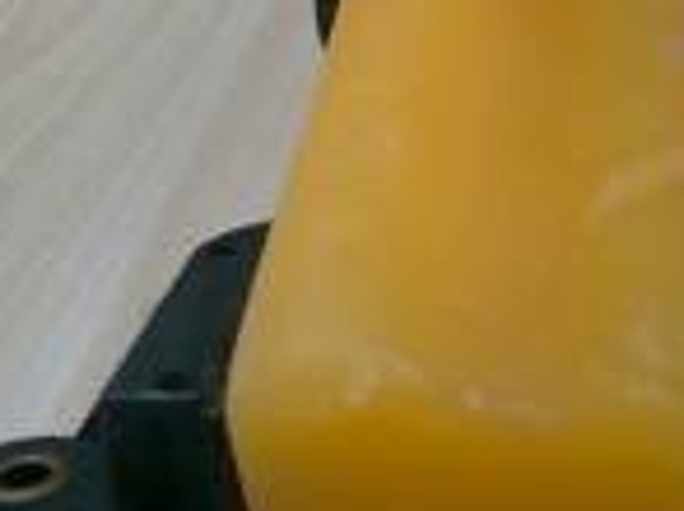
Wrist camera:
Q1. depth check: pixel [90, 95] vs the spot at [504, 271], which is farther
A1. pixel [90, 95]

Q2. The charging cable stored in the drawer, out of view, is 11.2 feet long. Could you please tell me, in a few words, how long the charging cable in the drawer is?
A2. 11.2 feet

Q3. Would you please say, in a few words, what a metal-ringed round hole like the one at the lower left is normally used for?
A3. Holding a screw or bolt

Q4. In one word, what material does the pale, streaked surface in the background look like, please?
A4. Wood

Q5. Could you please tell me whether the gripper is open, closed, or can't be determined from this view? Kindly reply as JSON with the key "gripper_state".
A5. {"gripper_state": "can't be determined"}

